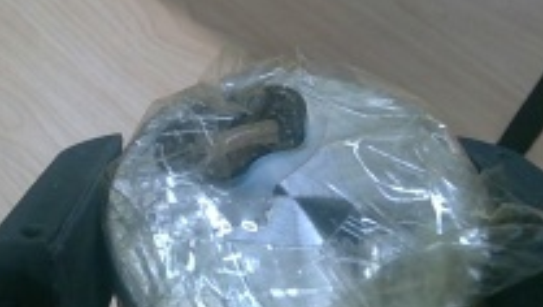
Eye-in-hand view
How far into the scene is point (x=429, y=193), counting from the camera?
83 millimetres.
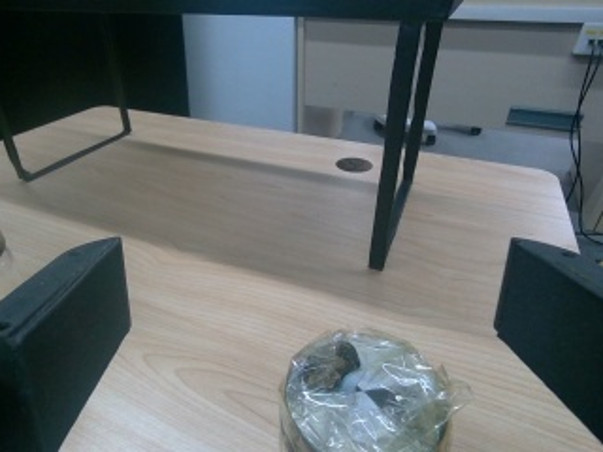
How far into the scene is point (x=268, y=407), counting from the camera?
300 millimetres.
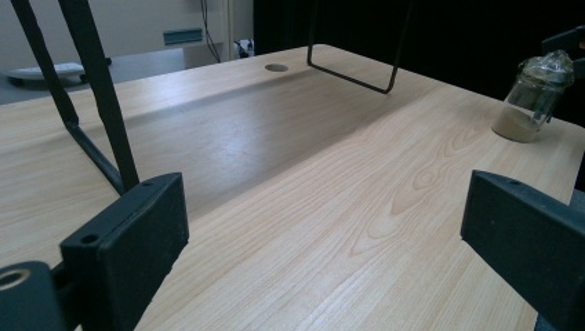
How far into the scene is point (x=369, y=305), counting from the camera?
263 millimetres.
